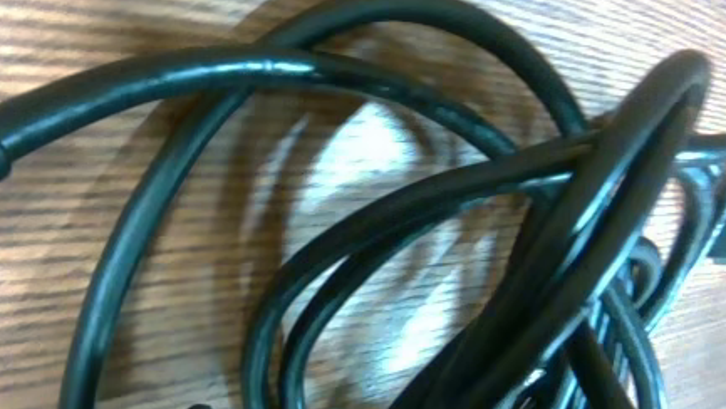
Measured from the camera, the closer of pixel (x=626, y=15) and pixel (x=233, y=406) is pixel (x=233, y=406).
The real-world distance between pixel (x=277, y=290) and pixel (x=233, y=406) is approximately 32 mm.
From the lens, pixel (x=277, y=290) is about 97 mm away.
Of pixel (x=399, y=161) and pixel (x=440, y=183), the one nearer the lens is pixel (x=440, y=183).
